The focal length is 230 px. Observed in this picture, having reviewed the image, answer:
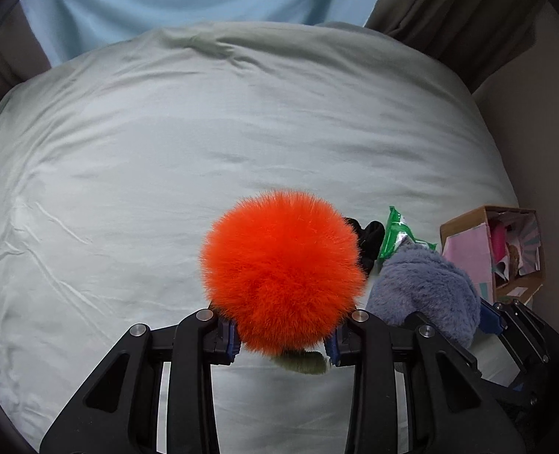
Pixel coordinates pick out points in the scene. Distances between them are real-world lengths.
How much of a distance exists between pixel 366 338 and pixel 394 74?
550mm

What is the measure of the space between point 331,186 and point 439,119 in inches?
14.25

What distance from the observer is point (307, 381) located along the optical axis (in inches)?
9.00

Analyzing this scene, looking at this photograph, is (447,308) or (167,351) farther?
(447,308)

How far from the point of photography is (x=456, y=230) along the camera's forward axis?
272mm

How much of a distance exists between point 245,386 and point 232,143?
31.1cm

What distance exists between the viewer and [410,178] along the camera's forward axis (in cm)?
32.5

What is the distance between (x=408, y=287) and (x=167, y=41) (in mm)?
572

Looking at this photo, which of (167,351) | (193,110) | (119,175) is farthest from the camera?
(193,110)

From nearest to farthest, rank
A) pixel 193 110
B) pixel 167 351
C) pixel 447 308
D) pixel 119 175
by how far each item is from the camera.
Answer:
1. pixel 167 351
2. pixel 447 308
3. pixel 119 175
4. pixel 193 110

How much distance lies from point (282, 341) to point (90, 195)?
0.325 meters

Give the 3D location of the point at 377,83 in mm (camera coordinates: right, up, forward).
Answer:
(203, 295, 371)

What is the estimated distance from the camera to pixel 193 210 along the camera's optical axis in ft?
0.855

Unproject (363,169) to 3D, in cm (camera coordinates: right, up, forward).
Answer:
(12.4, 8.4, 31.4)

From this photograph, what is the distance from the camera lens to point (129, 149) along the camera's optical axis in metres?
0.262

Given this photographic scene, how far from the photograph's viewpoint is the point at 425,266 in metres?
0.118

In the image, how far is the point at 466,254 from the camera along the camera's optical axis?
24.6 centimetres

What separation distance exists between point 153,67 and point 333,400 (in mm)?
619

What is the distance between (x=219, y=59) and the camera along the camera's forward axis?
33.0cm

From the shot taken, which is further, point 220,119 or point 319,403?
point 220,119

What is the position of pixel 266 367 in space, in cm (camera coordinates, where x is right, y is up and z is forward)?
(-1.5, -16.4, 22.7)

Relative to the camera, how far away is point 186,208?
0.259 metres

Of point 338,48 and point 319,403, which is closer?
point 319,403
